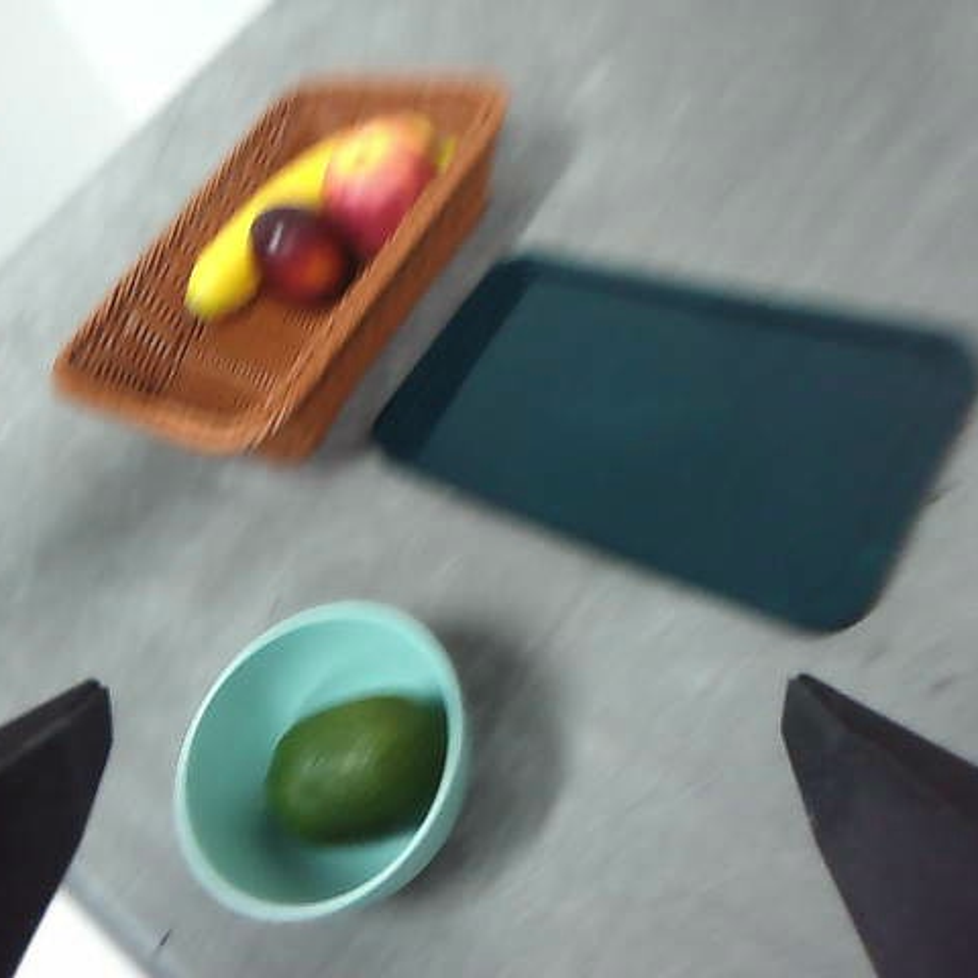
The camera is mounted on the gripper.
1. In this picture, how far from the camera is the avocado?
34.8 cm
2. Forward distance along the gripper's pointing direction, fingertips to the bowl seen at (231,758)?
21.0 cm
3. How far away along the pointing direction is the tray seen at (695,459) from the gripper fingertips?
29.3 cm
4. How far is the bowl displaced sideways from the gripper fingers?
left 8.9 cm
5. L/R offset to the avocado from the tips?
left 3.3 cm
